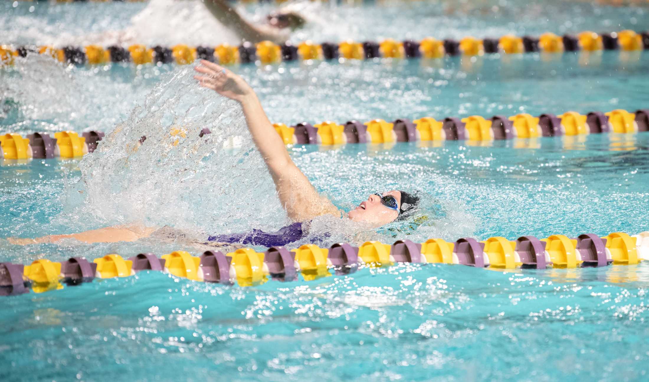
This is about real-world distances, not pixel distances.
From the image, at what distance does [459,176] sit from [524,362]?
14.6 feet

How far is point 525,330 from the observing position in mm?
4918

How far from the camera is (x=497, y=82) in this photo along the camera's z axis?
1398 centimetres

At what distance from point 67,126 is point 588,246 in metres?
5.51

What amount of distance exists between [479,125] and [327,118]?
5.08 feet

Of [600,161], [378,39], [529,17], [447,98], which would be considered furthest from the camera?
[529,17]

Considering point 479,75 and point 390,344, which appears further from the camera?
point 479,75

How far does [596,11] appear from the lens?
75.9 ft

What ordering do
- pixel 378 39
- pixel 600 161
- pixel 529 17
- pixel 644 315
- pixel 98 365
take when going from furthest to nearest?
pixel 529 17 → pixel 378 39 → pixel 600 161 → pixel 644 315 → pixel 98 365

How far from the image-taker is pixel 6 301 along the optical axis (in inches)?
203

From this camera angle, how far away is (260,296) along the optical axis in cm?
536

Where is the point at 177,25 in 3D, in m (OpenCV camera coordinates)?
(-1.77, -2.00, 17.80)

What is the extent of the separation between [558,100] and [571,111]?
3.06ft

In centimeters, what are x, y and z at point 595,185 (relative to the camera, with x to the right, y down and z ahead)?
(156, -3, 846)

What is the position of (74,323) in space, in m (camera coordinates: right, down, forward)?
(-0.82, 0.43, 4.83)

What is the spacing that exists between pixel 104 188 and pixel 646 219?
268cm

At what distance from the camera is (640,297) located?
17.9 ft

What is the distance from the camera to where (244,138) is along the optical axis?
8.80 metres

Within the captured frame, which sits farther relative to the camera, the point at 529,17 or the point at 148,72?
the point at 529,17

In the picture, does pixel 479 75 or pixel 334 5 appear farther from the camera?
pixel 334 5

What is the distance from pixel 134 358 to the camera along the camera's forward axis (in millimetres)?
4426

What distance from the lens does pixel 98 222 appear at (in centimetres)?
684

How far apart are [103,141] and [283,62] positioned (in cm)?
865
